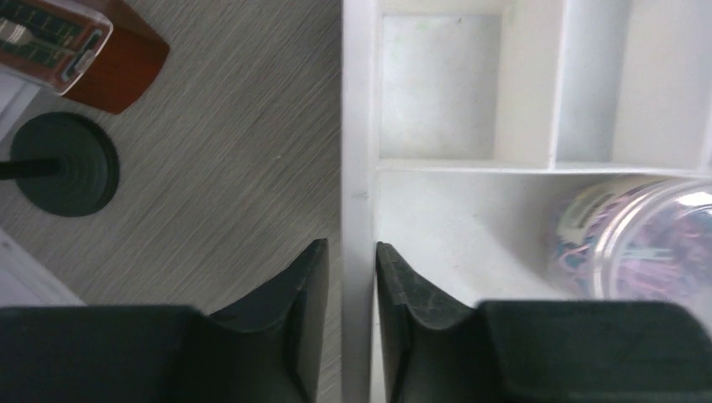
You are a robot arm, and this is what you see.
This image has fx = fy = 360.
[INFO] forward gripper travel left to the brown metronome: 20.5 centimetres
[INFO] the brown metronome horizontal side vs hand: Left
